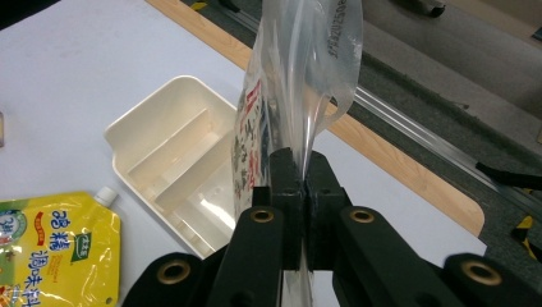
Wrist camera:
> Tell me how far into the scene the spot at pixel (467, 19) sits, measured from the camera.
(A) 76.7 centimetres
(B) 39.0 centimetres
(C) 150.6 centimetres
C
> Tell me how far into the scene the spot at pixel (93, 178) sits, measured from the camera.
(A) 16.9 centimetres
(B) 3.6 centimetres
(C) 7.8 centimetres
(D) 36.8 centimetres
D
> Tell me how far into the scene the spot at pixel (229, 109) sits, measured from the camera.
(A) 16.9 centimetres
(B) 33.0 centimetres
B
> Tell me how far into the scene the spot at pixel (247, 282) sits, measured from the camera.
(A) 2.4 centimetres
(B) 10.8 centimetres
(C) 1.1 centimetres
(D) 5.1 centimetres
D
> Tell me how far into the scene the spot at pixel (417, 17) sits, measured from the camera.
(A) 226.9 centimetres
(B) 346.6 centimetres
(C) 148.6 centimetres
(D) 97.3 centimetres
C
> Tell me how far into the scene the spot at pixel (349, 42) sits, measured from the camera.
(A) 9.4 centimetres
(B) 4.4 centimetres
A
